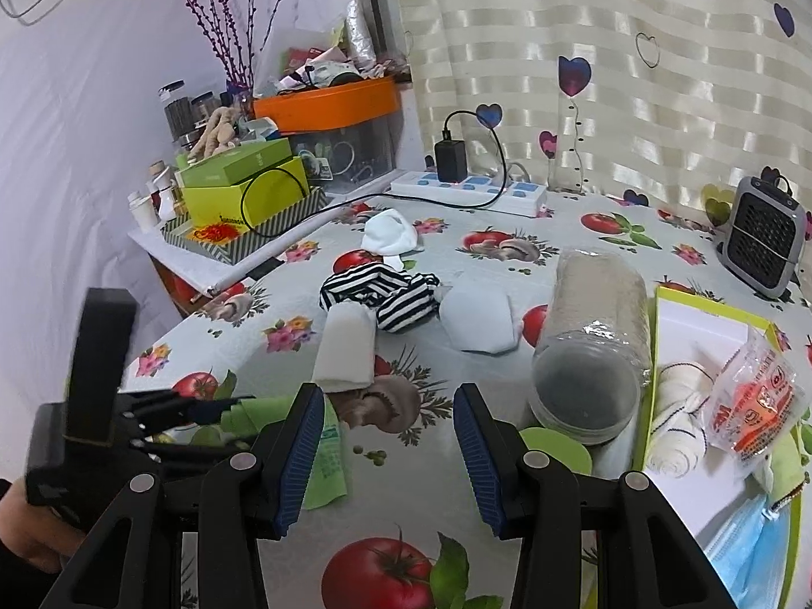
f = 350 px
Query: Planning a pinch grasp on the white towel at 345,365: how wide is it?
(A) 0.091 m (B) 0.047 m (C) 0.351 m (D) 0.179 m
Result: B
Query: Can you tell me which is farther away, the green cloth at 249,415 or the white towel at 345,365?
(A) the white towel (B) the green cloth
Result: A
